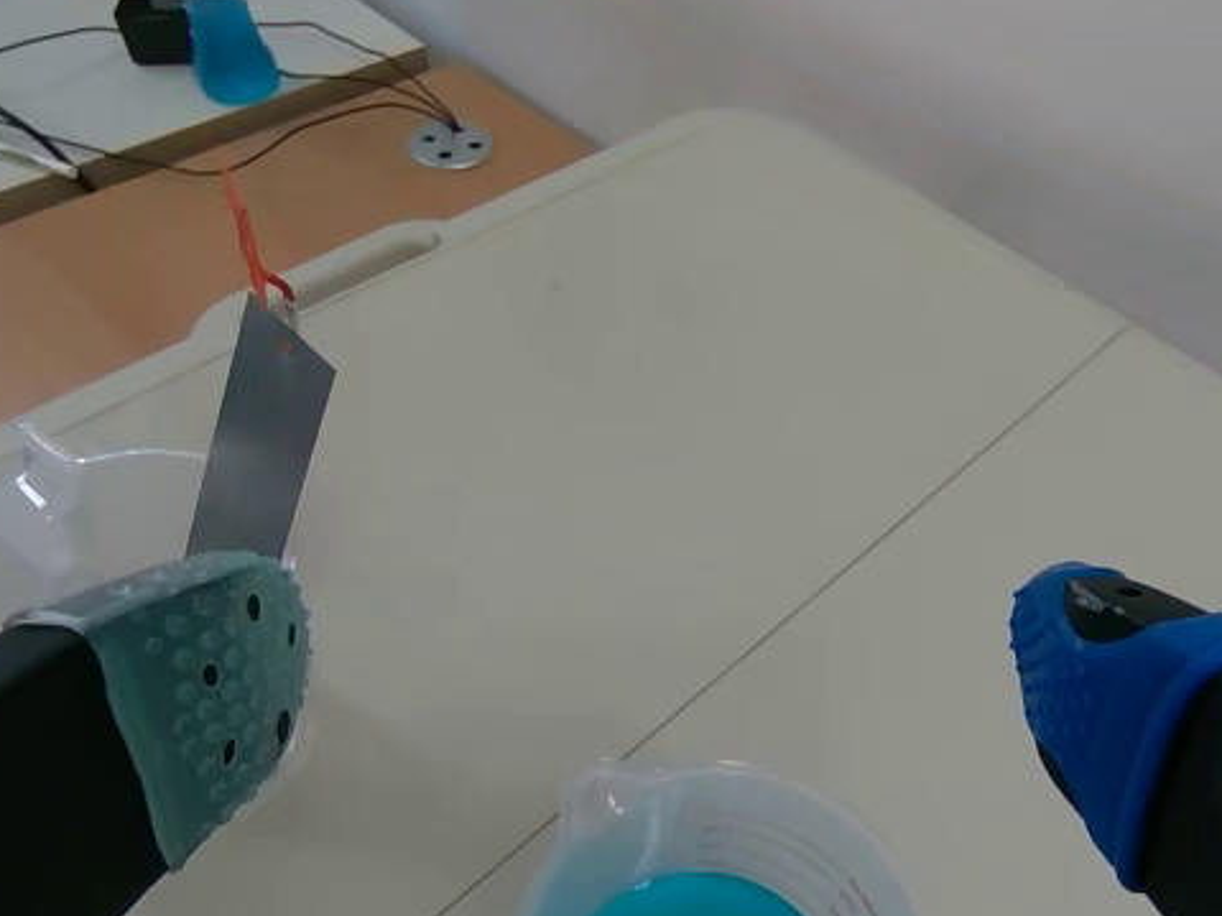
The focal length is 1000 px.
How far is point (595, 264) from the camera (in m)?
0.47
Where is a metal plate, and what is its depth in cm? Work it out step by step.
Position in the image: (434, 144)
Opposite edges: (409, 140), (490, 152)
Size in pixels = √((490 − 409)² + (152 − 140)²) = 82 px
Real size ≈ 7.3 cm
Depth = focal length × real size ÷ size in pixels = 1000 × 7.3 ÷ 82 = 89.0 cm
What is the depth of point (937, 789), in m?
0.33
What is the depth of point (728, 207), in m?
0.51
